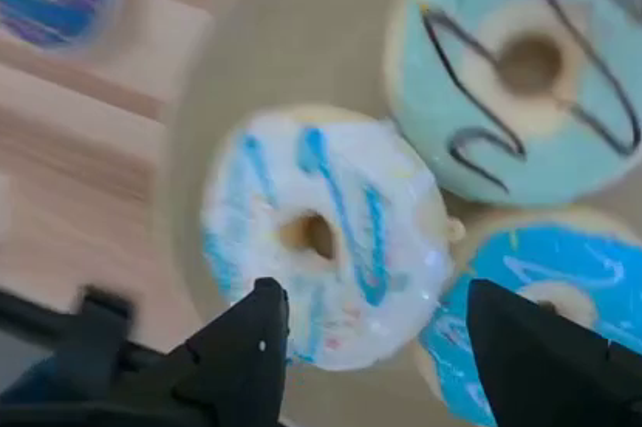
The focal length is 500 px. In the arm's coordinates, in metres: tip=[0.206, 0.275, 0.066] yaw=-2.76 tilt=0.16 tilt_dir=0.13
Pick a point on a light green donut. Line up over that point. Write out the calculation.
Light green donut: at (540, 62)
Where the gripper would land: (386, 250)
Offset right in the picture ~ 0.041 m
Offset up in the picture ~ 0.047 m
Picture right, in the arm's axes = (cos(yaw), sin(yaw)) = (cos(-2.76), sin(-2.76)) = (-0.928, -0.372)
Picture up, in the arm's axes = (-sin(yaw), cos(yaw)) = (0.372, -0.928)
Move = offset right * picture right + offset up * picture up = 0.041 * (-0.928, -0.372) + 0.047 * (0.372, -0.928) = (-0.021, -0.059) m
Target = tip + move = (0.206, 0.275) + (-0.021, -0.059) = (0.185, 0.216) m
Length of the move = sqrt((-0.021)**2 + (-0.059)**2) = 0.063 m
Lined up to begin with (within 0.02 m)? 0.063 >= 0.02, so no
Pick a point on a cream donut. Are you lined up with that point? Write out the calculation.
Cream donut: at (317, 237)
Where the gripper would land: (386, 250)
Offset right in the picture ~ -0.021 m
Offset up in the picture ~ -0.004 m
Picture right, in the arm's axes = (cos(yaw), sin(yaw)) = (cos(-2.76), sin(-2.76)) = (-0.928, -0.372)
Picture up, in the arm's axes = (-sin(yaw), cos(yaw)) = (0.372, -0.928)
Move = offset right * picture right + offset up * picture up = -0.021 * (-0.928, -0.372) + (-0.004) * (0.372, -0.928) = (0.018, 0.012) m
Target = tip + move = (0.206, 0.275) + (0.018, 0.012) = (0.224, 0.287) m
Length of the move = sqrt(0.018**2 + 0.012**2) = 0.022 m
Lined up (within 0.02 m)? 0.022 >= 0.02, so no
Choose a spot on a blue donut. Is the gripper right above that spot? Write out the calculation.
Blue donut: at (624, 293)
Where the gripper would land: (386, 250)
Offset right in the picture ~ 0.069 m
Offset up in the picture ~ -0.016 m
Picture right, in the arm's axes = (cos(yaw), sin(yaw)) = (cos(-2.76), sin(-2.76)) = (-0.928, -0.372)
Picture up, in the arm's axes = (-sin(yaw), cos(yaw)) = (0.372, -0.928)
Move = offset right * picture right + offset up * picture up = 0.069 * (-0.928, -0.372) + (-0.016) * (0.372, -0.928) = (-0.070, -0.011) m
Target = tip + move = (0.206, 0.275) + (-0.070, -0.011) = (0.136, 0.264) m
Length of the move = sqrt((-0.070)**2 + (-0.011)**2) = 0.071 m
Lined up (within 0.02 m)? 0.071 >= 0.02, so no
